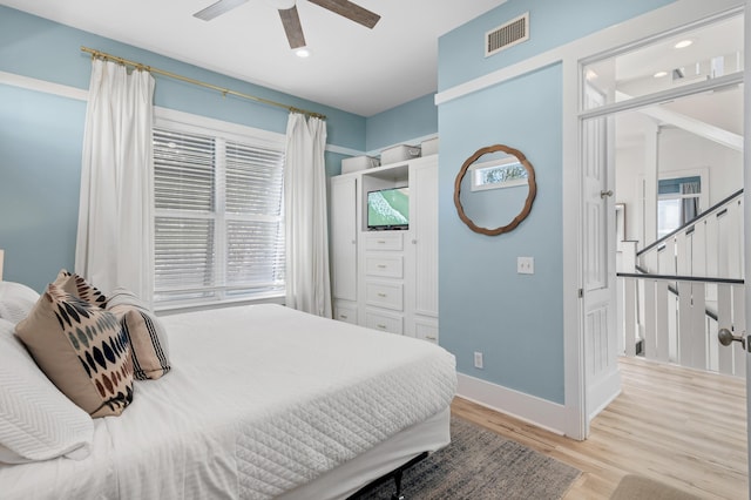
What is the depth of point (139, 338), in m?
1.45
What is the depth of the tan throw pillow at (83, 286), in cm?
165.9
